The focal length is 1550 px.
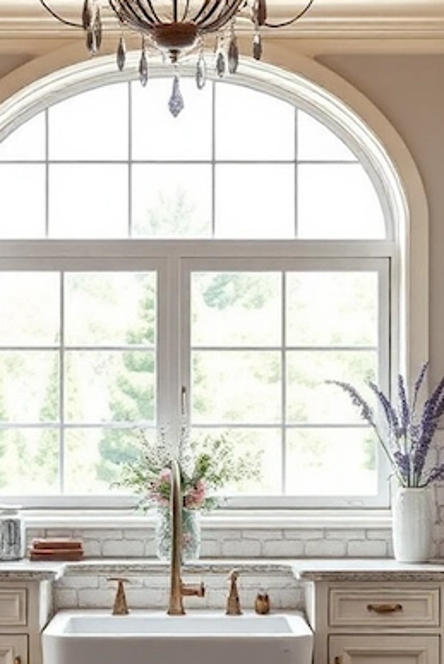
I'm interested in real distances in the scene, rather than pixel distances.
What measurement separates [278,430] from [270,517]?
32 cm

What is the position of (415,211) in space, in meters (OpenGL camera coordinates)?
(0.67, 0.42, -5.42)

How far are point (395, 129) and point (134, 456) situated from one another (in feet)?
4.82

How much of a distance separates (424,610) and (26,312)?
1.80m

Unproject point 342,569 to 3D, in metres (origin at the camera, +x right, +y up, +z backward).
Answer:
(0.38, -0.75, -4.84)

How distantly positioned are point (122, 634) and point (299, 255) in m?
1.55

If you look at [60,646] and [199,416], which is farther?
[199,416]

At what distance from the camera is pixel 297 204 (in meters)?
5.62

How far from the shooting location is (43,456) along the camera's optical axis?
553 centimetres

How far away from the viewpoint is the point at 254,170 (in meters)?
5.62

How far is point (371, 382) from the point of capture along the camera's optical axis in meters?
5.49

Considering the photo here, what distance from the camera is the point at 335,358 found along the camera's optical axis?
5.58 m

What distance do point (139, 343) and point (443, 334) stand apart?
1.08m

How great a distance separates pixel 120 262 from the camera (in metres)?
5.55

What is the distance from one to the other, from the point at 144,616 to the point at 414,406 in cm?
119

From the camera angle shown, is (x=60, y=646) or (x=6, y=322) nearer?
(x=60, y=646)

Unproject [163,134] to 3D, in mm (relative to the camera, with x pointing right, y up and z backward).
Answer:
(-211, 711, -5634)

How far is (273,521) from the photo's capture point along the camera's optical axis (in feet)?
17.6

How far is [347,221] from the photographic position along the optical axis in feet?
18.4

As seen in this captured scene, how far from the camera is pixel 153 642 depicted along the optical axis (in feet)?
15.1
